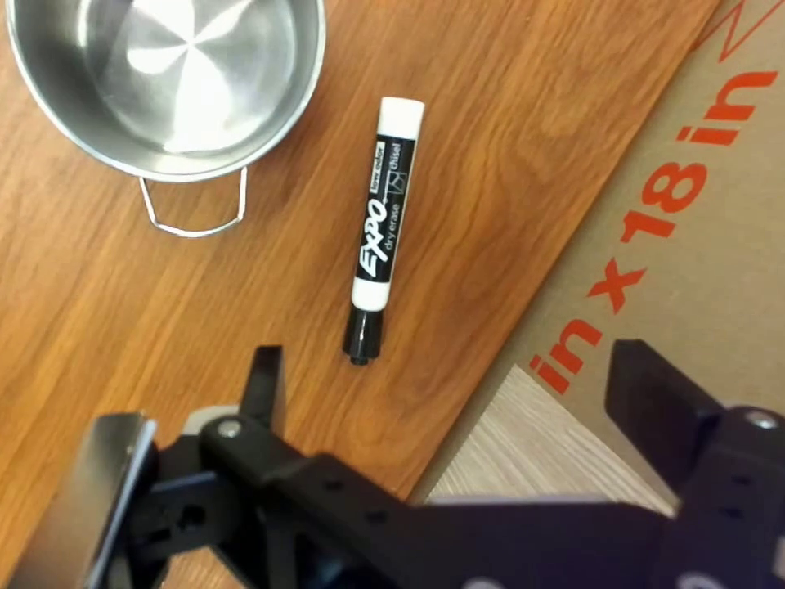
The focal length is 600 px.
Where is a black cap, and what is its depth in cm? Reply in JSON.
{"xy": [361, 346], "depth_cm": 27.8}
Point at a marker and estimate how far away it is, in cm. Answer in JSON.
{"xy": [401, 113], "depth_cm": 24.0}
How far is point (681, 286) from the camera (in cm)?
23.2
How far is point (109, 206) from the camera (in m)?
0.258
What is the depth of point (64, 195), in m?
0.255
